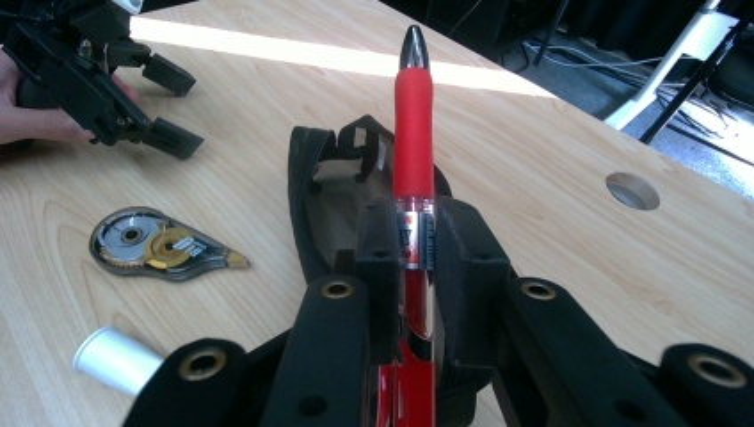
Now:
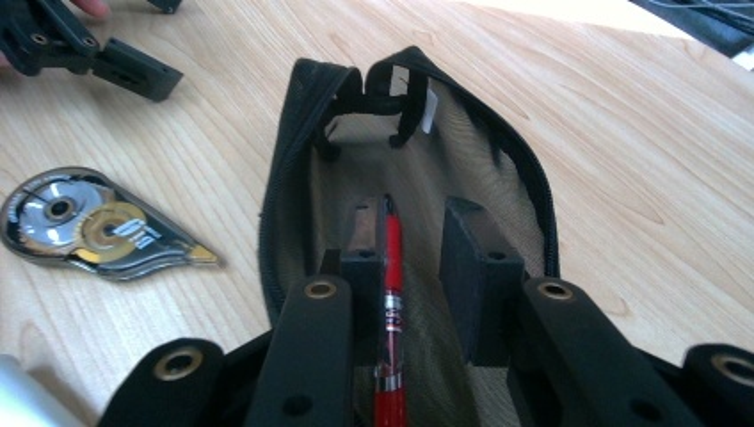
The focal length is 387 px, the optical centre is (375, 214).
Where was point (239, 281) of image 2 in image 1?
[263, 277]
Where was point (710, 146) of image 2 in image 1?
[571, 168]
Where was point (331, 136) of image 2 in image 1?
[315, 176]
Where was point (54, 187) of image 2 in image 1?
[125, 221]
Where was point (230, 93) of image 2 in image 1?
[236, 151]
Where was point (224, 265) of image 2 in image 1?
[251, 266]
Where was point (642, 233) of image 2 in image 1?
[529, 226]
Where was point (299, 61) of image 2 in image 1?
[296, 128]
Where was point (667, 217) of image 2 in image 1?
[545, 215]
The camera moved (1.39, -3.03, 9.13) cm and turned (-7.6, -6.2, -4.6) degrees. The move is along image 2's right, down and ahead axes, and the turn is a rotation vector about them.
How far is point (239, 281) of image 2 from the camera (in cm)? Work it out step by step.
In image 1: (263, 277)
Lens distortion: small
With the camera's turn undone = (263, 277) rotated by (7.6, 6.2, 4.6) degrees = (306, 217)
Shift in x = 306 - 239 = 67 px
Pixels from centre = 306 - 375 = -69 px
Depth = (focal length · move right - pixels from centre · move ahead) / shift = (387 · 1.39 - (-69) · 9.13) / 67 = (537.93 - (-629.97)) / 67 = 1167.9 / 67 = 17.4 cm
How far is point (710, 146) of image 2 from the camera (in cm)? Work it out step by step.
In image 1: (571, 168)
Lens distortion: small
With the camera's turn undone = (571, 168) rotated by (7.6, 6.2, 4.6) degrees = (638, 129)
Shift in x = 638 - 710 = -72 px
Pixels from centre = 638 - 375 = 263 px
Depth = (focal length · move right - pixels from centre · move ahead) / shift = (387 · 1.39 - 263 · 9.13) / (-72) = (537.93 - 2401.19) / (-72) = -1863.26 / (-72) = 25.9 cm
